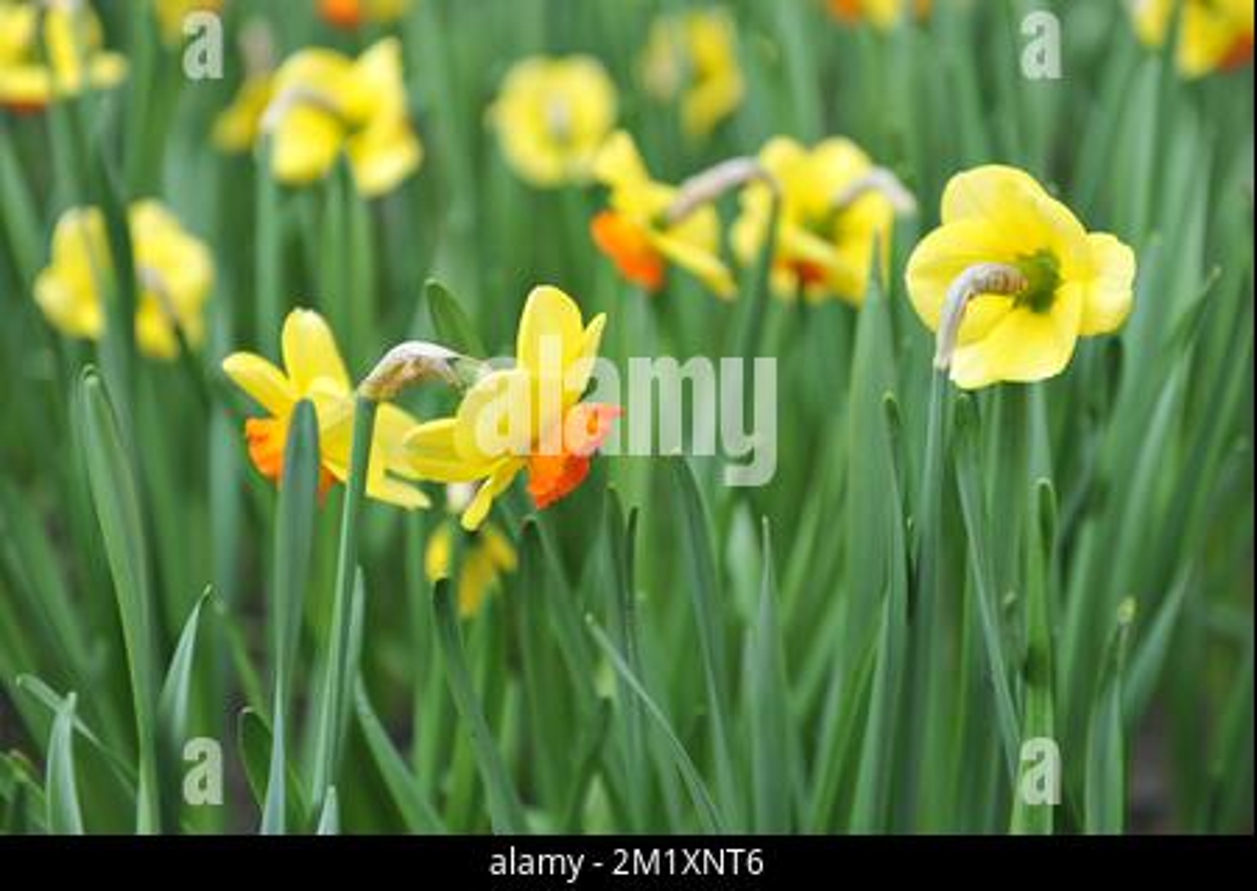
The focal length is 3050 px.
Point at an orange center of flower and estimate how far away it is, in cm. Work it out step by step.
Location: (571, 453)
Edges: (534, 501), (607, 406)
Apparent size = √((607 − 534)² + (501 − 406)²) = 120 px
True size ≈ 3.5 cm
Depth = focal length × true size / apparent size = 3050 × 3.5 / 120 = 89.0 cm
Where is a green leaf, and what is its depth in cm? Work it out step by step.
Location: (62, 775)
Edges: (62, 833), (65, 699)
Apparent size = √((65 − 62)² + (833 − 699)²) = 134 px
True size ≈ 4.2 cm
Depth = focal length × true size / apparent size = 3050 × 4.2 / 134 = 95.6 cm
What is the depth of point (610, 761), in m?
1.08
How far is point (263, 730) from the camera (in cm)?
96.8
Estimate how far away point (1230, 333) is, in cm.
115.8
